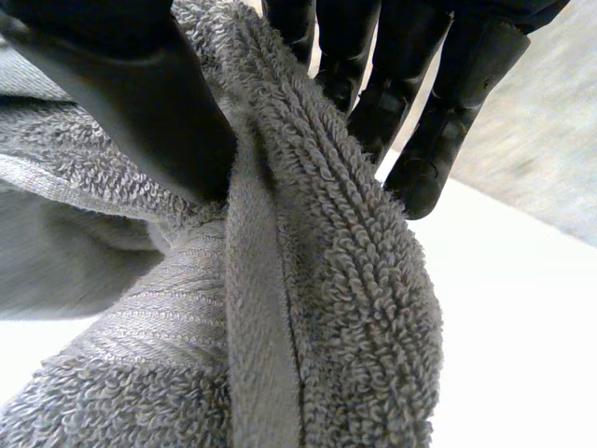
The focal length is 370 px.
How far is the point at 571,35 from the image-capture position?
48.1cm

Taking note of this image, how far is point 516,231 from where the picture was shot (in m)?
0.535

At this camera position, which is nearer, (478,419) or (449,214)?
(478,419)

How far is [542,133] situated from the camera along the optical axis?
53.7cm

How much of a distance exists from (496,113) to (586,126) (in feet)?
0.381

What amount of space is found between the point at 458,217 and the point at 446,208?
2.3 centimetres

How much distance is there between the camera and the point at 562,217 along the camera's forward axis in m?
0.554

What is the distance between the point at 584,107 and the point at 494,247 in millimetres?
228

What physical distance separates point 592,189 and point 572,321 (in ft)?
0.767

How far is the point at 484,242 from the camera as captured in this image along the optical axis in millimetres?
497

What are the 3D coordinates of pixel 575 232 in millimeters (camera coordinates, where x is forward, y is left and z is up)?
(549, -422, -18)

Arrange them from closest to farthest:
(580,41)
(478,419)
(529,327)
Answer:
(478,419), (529,327), (580,41)

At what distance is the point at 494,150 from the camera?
588 millimetres

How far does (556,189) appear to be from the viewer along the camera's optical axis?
54.8cm

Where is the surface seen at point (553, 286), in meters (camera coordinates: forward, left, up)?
(0.441, -0.313, -0.079)

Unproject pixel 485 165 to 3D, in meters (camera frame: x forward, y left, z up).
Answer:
(0.603, -0.314, 0.091)

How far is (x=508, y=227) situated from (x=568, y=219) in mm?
97

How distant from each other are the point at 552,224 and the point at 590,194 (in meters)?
0.066

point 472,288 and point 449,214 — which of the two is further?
point 449,214

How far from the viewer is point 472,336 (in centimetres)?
35.9

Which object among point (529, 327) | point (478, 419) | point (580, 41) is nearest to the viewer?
point (478, 419)

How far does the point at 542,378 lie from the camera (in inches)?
13.02
